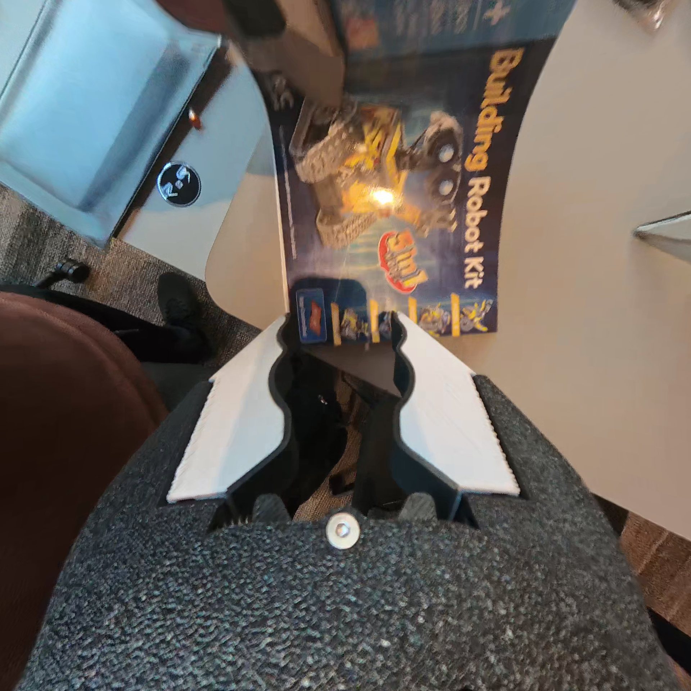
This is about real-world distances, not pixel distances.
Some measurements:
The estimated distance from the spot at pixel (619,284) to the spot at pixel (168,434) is 25 cm.
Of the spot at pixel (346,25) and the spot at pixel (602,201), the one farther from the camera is the spot at pixel (602,201).
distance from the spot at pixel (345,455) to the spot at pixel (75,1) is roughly 104 cm
